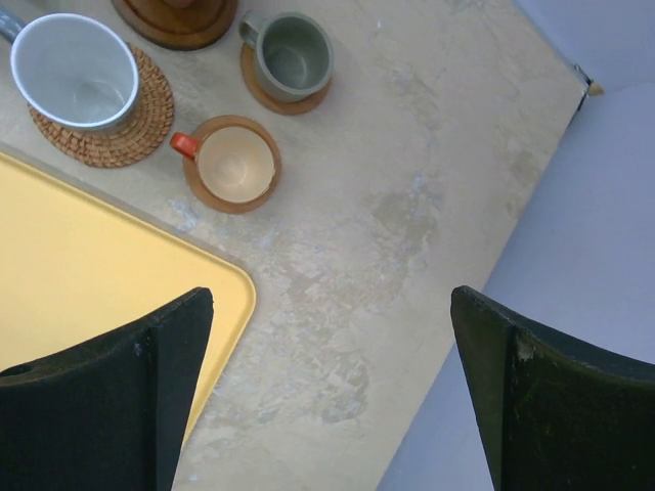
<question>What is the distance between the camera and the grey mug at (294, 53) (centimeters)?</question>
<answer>Roughly 37.7 centimetres</answer>
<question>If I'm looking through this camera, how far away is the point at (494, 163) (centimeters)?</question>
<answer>Roughly 49.8 centimetres</answer>
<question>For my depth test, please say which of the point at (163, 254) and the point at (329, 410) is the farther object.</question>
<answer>The point at (329, 410)</answer>
